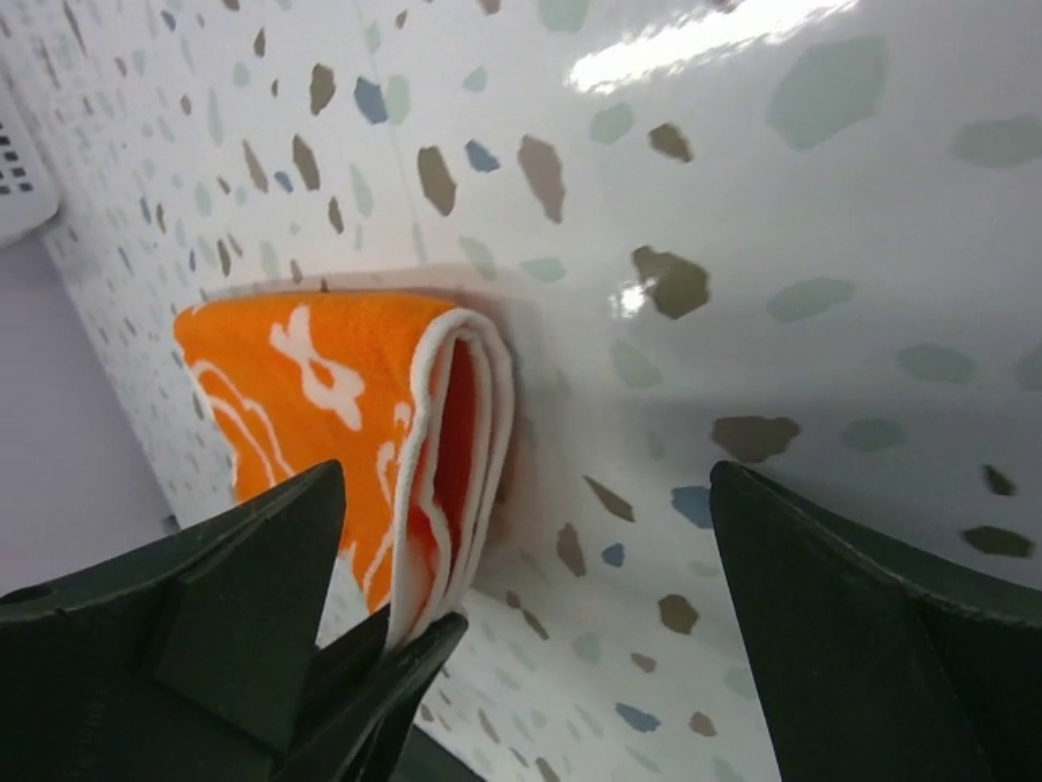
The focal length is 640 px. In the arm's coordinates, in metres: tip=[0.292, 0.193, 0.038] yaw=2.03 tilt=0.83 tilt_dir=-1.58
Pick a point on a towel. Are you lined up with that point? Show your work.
Towel: pixel (385, 383)
Going straight down, the gripper lands at: (613, 424)
Offset right in the image ≈ -0.077 m
Offset up in the image ≈ -0.010 m (measured in the arm's xy plane; from this camera angle, the point appears above the landing spot)
Image right, in the arm's axes = (cos(yaw), sin(yaw)) = (cos(2.03), sin(2.03)) = (-0.443, 0.896)
Image up, in the arm's axes = (-sin(yaw), cos(yaw)) = (-0.896, -0.443)
Move = offset right × image right + offset up × image up = -0.077 × (-0.443, 0.896) + (-0.010) × (-0.896, -0.443) = (0.043, -0.065) m
Goal = tip + move = (0.292, 0.193) + (0.043, -0.065) = (0.335, 0.128) m
Length of the move = √(0.043² + (-0.065)²) = 0.078 m
Lined up (within 0.02 m)? 0.078 ≥ 0.02, so no
